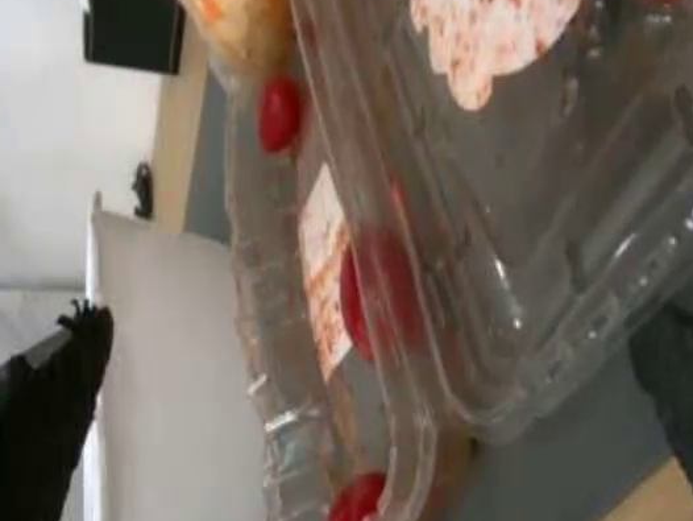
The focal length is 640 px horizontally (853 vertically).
**Question:** From the camera's point of view, is the point at (94, 156) or the point at (576, 79) farther away?
**Answer:** point at (94, 156)

**Question:** From the camera's point of view, is the point at (635, 0) or the point at (326, 187) farther away?
**Answer:** point at (326, 187)

**Question:** From the camera's point of view, is the point at (627, 255) or the point at (203, 296) farther away?
**Answer:** point at (203, 296)

**Question:** How far into the scene is the point at (634, 147), counting from the camera, in inches? Number only.
**Answer:** 4.7

